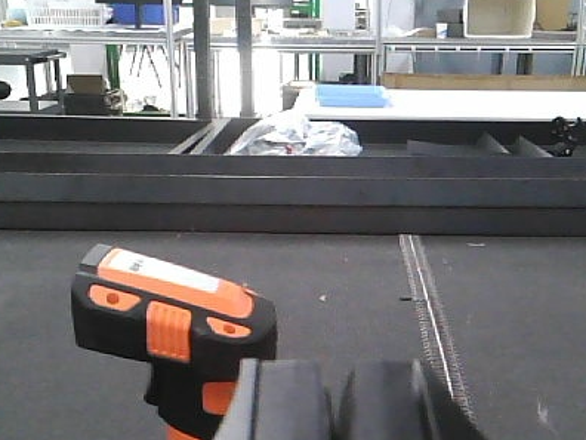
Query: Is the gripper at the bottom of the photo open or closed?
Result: The gripper looks nearly closed, with only a narrow gap between its dark fingers.
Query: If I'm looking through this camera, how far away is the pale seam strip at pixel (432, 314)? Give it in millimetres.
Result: 737 mm
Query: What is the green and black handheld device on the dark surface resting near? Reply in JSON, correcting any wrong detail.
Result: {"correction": "the handheld device is orange and black, not green and black", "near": "the gripper fingers"}
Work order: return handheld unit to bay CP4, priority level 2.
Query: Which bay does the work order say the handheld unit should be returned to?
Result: Bay CP4
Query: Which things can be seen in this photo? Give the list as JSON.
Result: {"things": ["handheld device", "gripper fingers", "dark work surface", "pale strip on the surface", "dark rails", "clear plastic bag", "blue flat item", "shelves", "white basket"]}
